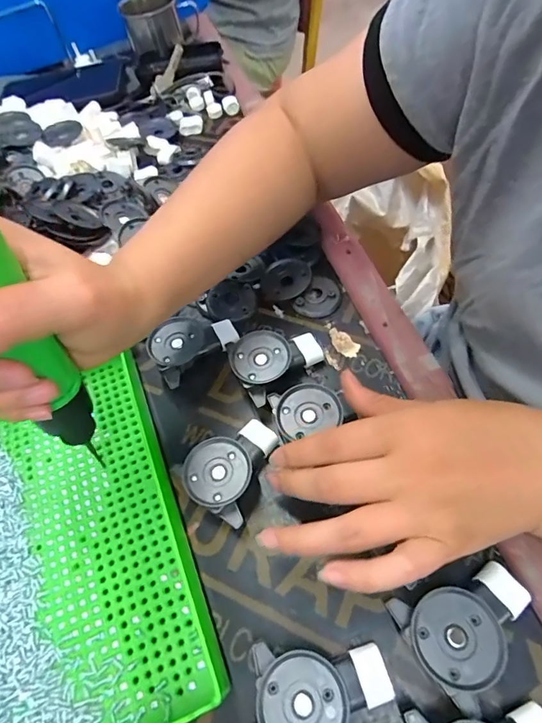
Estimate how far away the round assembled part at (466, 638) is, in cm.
22.9
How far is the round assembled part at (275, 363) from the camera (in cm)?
32.1
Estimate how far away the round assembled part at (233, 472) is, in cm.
28.9
